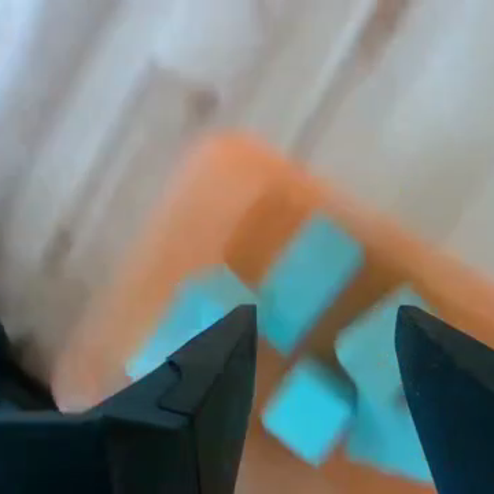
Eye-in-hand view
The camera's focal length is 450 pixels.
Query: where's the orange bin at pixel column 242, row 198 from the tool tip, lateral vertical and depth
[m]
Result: left 0.037, up 0.003, forward 0.127
